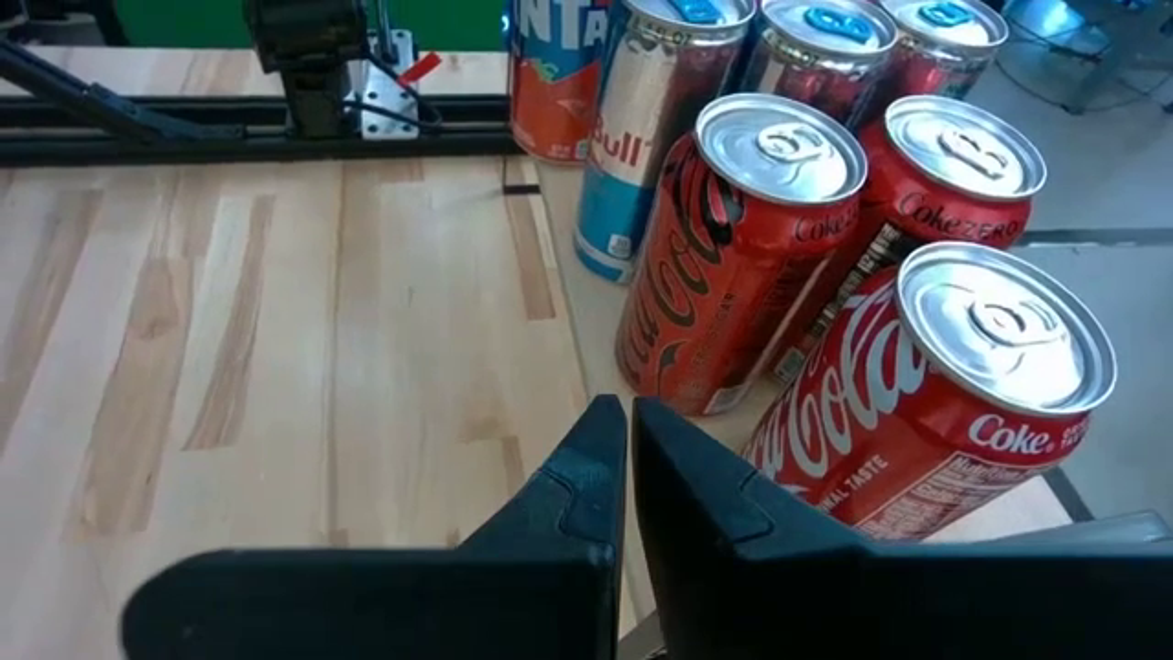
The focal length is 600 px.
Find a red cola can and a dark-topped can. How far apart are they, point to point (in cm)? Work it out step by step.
Red cola can: at (763, 175), depth ~ 17.4 cm
Dark-topped can: at (825, 43), depth ~ 20.6 cm
Gap across the image ~ 6.3 cm
Depth gap = 20.6 - 17.4 = 3.2 cm
Straight-line distance = sqrt(gap across the image**2 + depth gap**2) = sqrt(6.3**2 + 3.2**2) = 7.1 cm
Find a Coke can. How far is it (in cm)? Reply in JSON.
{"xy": [950, 387], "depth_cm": 13.8}
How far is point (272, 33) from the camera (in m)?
0.446
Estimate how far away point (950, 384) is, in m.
0.138
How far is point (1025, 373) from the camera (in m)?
0.140
